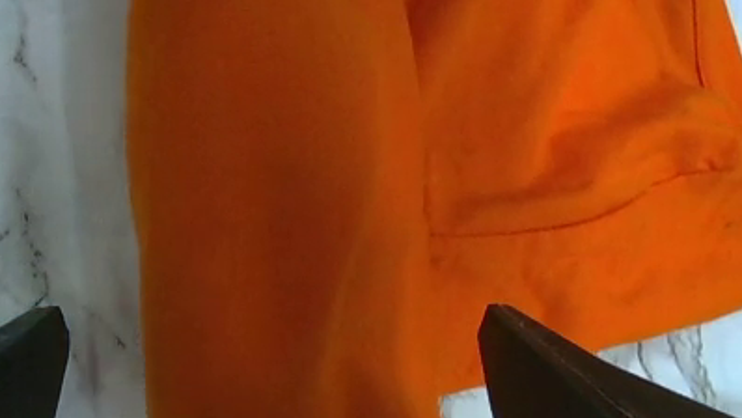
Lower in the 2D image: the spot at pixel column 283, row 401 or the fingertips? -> The spot at pixel column 283, row 401
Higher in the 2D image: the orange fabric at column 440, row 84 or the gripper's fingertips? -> The orange fabric at column 440, row 84
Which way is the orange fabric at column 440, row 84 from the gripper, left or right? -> Right
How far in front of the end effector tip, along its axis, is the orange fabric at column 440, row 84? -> ~8.1 centimeters
